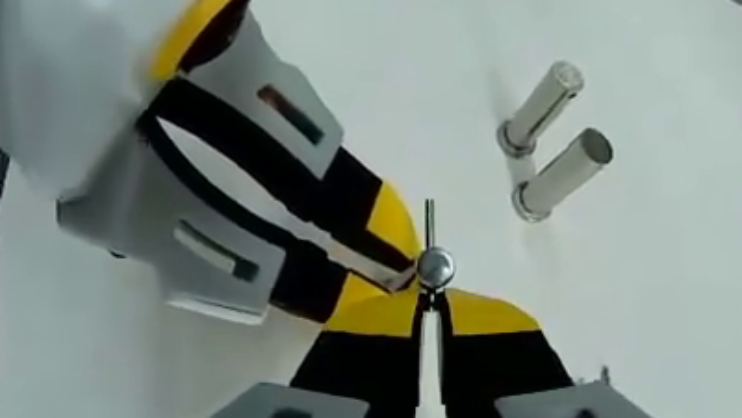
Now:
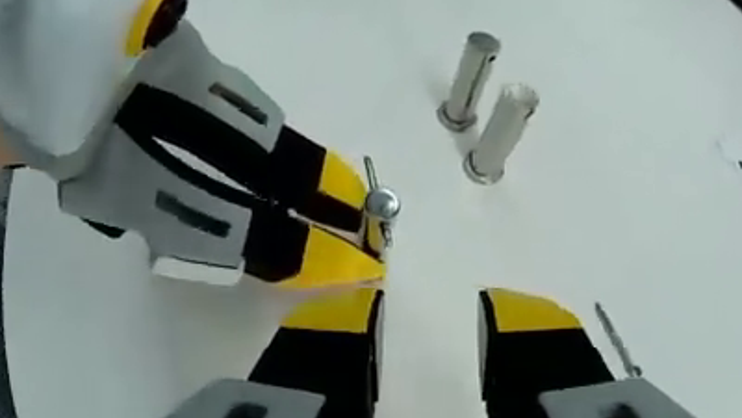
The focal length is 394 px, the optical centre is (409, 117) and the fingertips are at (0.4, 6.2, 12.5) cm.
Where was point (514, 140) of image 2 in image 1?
[575, 185]
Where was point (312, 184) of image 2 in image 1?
[361, 221]
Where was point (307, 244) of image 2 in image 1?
[342, 293]
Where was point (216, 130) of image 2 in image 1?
[260, 145]
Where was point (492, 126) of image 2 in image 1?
[556, 165]
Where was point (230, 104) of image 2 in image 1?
[281, 115]
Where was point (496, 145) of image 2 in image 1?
[553, 185]
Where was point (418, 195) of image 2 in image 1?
[467, 233]
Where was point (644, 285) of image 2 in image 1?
[653, 354]
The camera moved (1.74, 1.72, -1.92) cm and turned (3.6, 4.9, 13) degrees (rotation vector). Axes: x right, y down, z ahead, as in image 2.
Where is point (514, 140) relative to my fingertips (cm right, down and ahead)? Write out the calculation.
Same point in image 1: (575, 185)
Lens distortion: too large to triangulate
Depth by eye ≈ 20.3 cm
Right of the camera ≈ 5.6 cm
Down from the camera ≈ 1.2 cm
From the fingertips = (right, down, depth) - fingertips = (5.6, 1.2, 20.3) - (0.4, 6.2, 12.5) = (5.2, -5.0, 7.8) cm
Between the fingers? no
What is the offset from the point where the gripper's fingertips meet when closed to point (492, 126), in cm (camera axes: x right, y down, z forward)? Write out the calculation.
Same point in image 1: (556, 165)
Lens distortion: too large to triangulate
Depth by eye ≈ 20.4 cm
Right of the camera = (x - centre x) · depth / focal length = (492 - 409) · 20.4 / 394 = 4.3 cm
Down from the camera = (y - centre y) · depth / focal length = (126 - 117) · 20.4 / 394 = 0.5 cm
From the fingertips = (right, down, depth) - fingertips = (4.3, 0.5, 20.4) - (0.4, 6.2, 12.5) = (3.9, -5.7, 7.9) cm
Between the fingers? no
